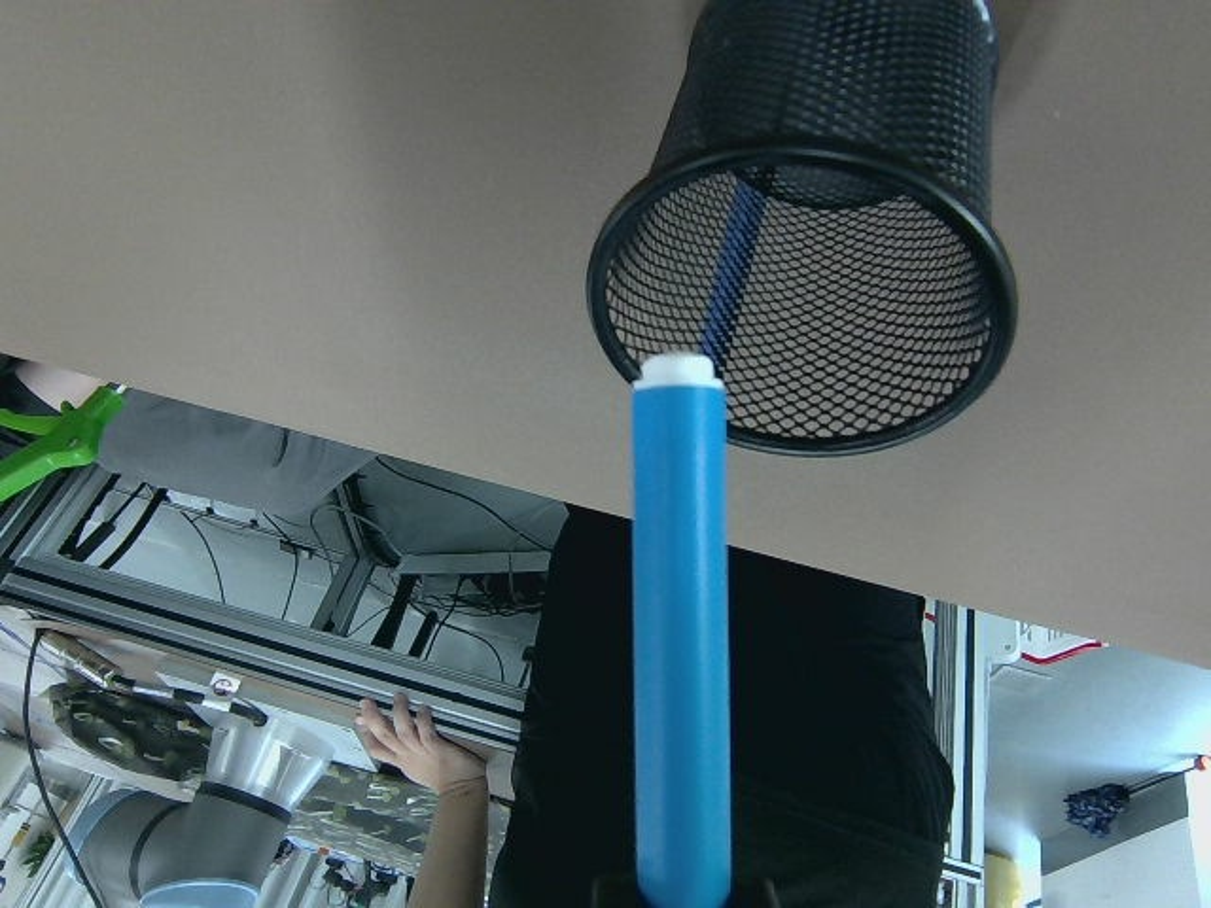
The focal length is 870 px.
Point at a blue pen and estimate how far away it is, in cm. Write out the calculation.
Pixel: (682, 646)
Edge pixels: (633, 630), (728, 629)
Apparent size = √((728 - 633)² + (630 - 629)²) = 95 px
Real size ≈ 1.3 cm
Depth = focal length · real size / apparent size = 870 · 1.3 / 95 = 11.9 cm
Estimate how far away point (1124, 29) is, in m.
0.216
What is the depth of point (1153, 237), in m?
0.258
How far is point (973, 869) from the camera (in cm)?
95.8
